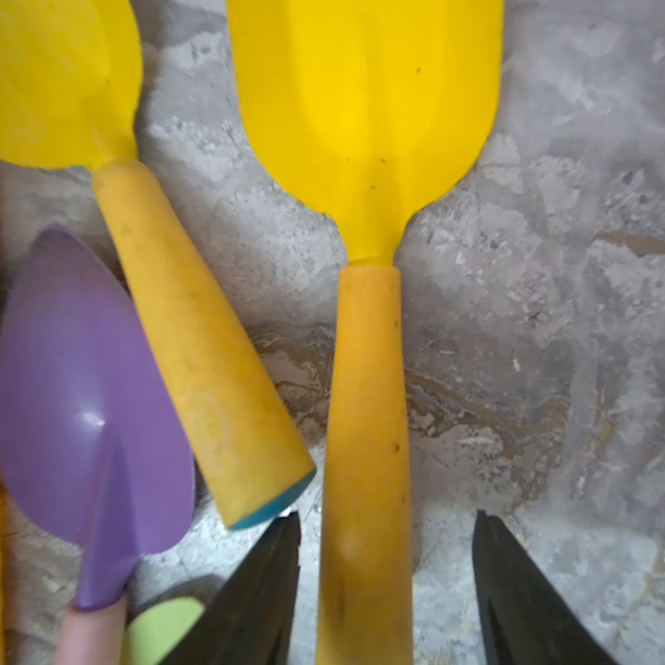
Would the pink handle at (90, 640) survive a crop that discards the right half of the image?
yes
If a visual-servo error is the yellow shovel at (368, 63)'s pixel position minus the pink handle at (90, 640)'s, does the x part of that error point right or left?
right
